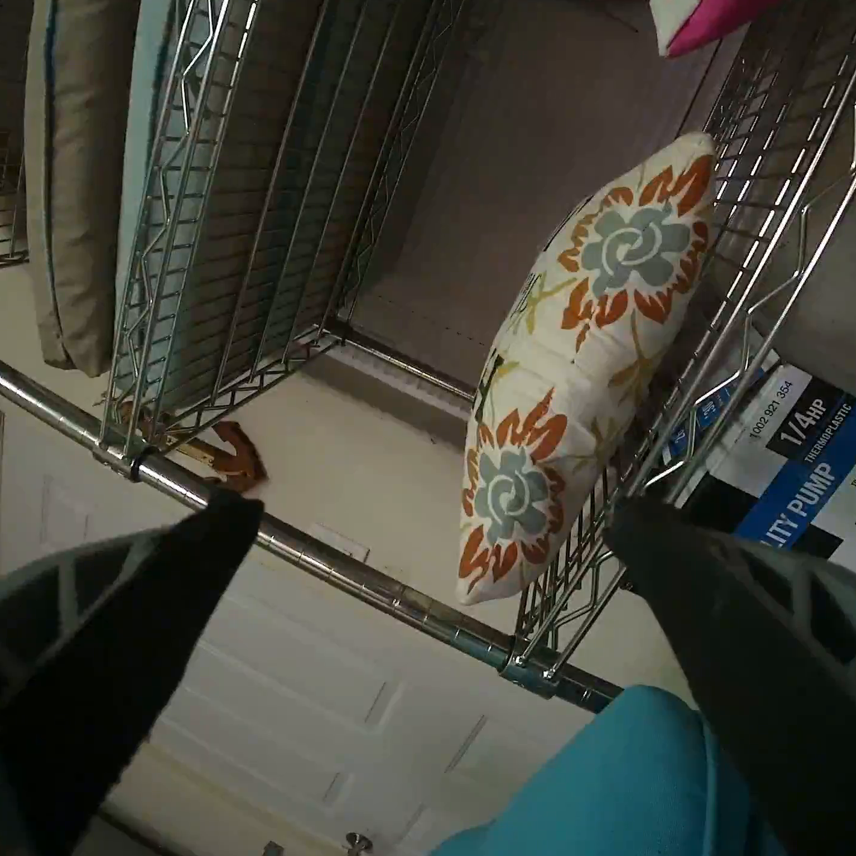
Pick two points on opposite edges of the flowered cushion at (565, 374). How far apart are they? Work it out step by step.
Physical size ≈ 30.9 cm
Edges: (458, 582), (689, 134)
Size in pixels = √((689 − 458)² + (582 − 134)²) = 504 px
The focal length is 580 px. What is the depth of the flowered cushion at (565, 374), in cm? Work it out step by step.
Depth = focal length × physical size / size in pixels = 580 × 30.9 / 504 = 35.6 cm
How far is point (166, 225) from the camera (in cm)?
37.3
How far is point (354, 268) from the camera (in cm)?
81.7
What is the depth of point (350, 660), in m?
1.151
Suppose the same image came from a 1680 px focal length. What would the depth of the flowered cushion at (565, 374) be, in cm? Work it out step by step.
Depth = focal length × physical size / size in pixels = 1680 × 30.9 / 504 = 103.0 cm
